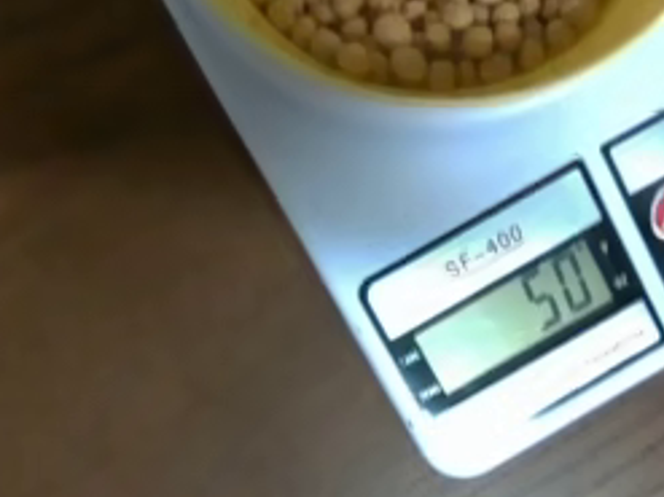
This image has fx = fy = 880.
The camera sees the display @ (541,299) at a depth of 226 millimeters.
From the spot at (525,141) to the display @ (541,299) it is 41 millimeters.
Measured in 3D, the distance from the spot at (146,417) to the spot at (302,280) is 58 millimeters.
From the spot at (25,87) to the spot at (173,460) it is 109 millimeters.
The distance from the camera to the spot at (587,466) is 242 millimeters.
